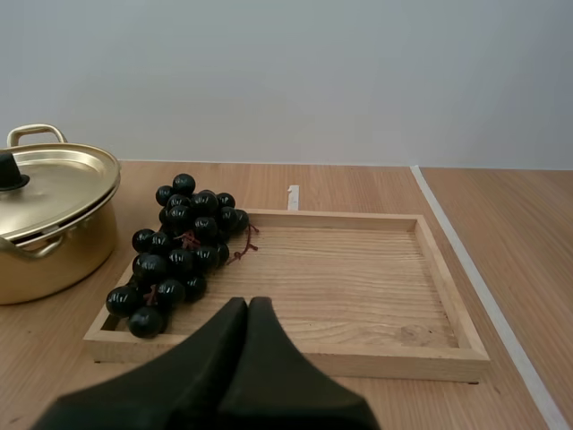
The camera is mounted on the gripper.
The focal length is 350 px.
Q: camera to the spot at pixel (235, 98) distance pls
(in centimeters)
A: Roughly 43.4 centimeters.
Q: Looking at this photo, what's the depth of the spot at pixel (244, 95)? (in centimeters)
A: Somewhere near 43.1 centimeters.
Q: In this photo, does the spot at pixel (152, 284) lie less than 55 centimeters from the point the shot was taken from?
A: Yes.
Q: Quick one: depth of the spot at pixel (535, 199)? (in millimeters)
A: Its depth is about 410 millimeters.
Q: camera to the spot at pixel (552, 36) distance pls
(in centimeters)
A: 37.8 centimeters, roughly.
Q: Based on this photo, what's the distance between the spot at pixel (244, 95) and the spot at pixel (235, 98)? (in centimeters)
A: Straight line: 1.3 centimeters.
